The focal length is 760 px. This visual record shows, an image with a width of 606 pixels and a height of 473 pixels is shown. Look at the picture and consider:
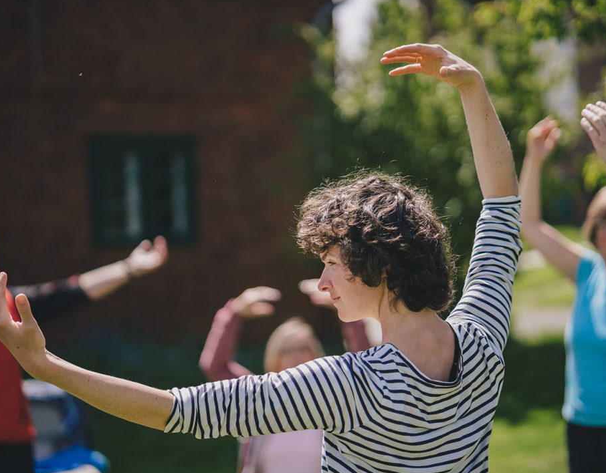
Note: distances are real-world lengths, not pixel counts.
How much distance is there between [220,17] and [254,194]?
8.55 ft

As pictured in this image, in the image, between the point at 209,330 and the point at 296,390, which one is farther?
the point at 209,330

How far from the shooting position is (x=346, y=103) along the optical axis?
9.41 meters

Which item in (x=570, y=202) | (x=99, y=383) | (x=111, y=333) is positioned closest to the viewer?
(x=99, y=383)

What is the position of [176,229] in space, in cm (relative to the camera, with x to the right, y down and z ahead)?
(-185, -10, 1109)

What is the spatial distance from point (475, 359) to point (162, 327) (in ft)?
31.3

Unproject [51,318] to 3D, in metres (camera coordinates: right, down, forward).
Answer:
(-1.24, 0.40, 3.74)

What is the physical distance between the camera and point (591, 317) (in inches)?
138

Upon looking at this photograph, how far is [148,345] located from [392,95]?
477cm

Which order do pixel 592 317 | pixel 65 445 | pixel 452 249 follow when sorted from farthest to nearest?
pixel 65 445
pixel 592 317
pixel 452 249

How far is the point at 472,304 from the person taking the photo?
1912 mm

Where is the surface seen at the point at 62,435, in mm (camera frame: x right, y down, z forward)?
(-1413, 1173, 4453)

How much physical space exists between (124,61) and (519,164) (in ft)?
18.4

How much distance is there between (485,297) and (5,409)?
7.67ft

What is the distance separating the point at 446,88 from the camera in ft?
29.8

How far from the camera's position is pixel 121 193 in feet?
35.9

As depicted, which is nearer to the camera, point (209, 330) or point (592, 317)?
point (592, 317)

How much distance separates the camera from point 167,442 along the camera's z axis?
7211 millimetres

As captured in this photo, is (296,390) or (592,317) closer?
(296,390)

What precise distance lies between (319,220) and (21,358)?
719mm

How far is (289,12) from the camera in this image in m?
11.3

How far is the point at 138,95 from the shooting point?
10.8 m

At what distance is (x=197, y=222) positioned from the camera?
11.1 meters
